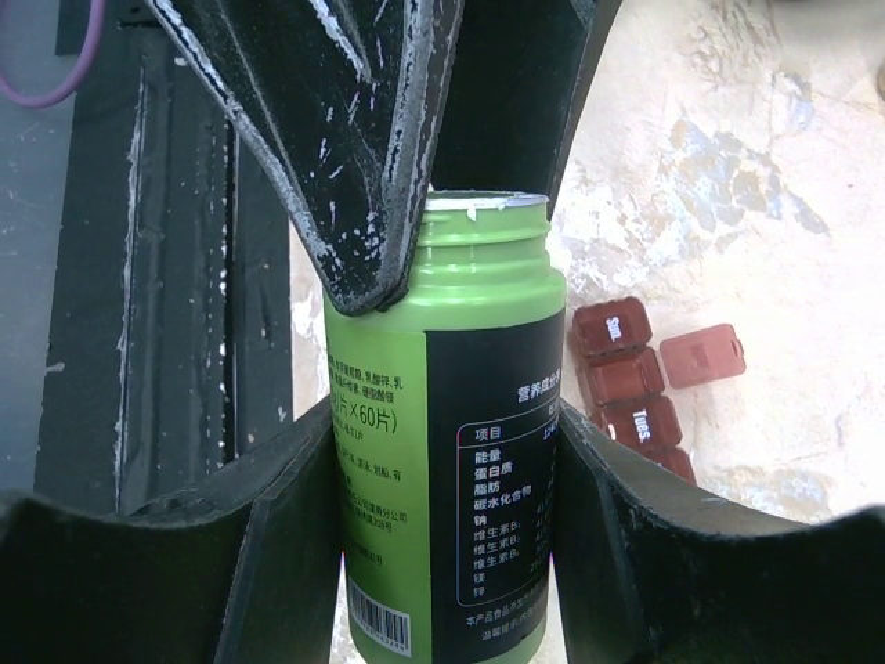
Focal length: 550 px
<question>How wide is the red-brown day-marked pill container located at (613, 325), so I know how far to open the claw? Use a full sentence.</question>
<answer>The real width of the red-brown day-marked pill container located at (613, 325) is roughly 41 mm.</answer>
<question>Tell me: the green pill bottle located at (444, 379) or the red-brown day-marked pill container located at (613, 325), which is nearer the camera? Use a full sentence.</question>
<answer>Of the green pill bottle located at (444, 379) and the red-brown day-marked pill container located at (613, 325), nearest the camera position is the green pill bottle.</answer>
